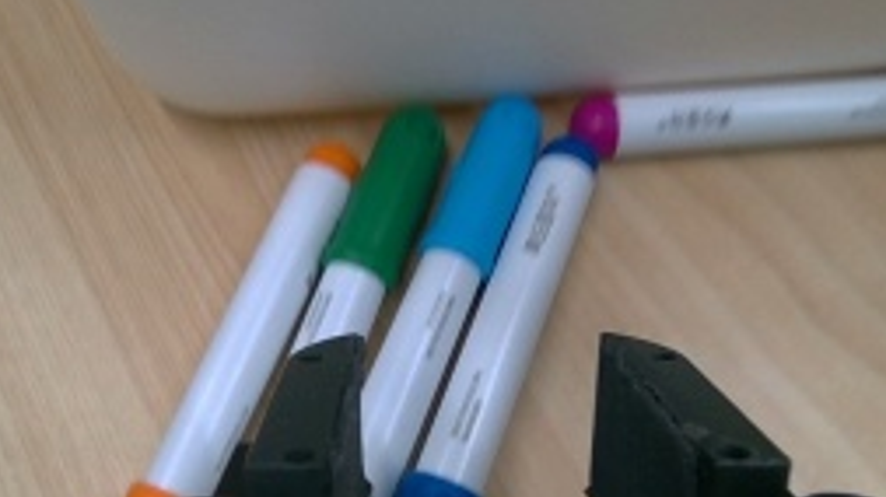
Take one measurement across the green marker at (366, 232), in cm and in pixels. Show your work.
Real span ~ 1.6 cm
Edge pixels: (340, 222), (409, 249)
Span in the image = sqrt((409 - 340)**2 + (249 - 222)**2) = 74 px
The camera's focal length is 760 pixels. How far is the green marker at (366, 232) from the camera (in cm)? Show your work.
Distance from the camera = focal length * real span / span in the image = 760 * 1.6 / 74 = 16.4 cm
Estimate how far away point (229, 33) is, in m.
0.158
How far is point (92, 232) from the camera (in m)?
0.185
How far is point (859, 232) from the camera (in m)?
0.189
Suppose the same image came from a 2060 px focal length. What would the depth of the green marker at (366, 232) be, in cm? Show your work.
Distance from the camera = focal length * real span / span in the image = 2060 * 1.6 / 74 = 44.5 cm
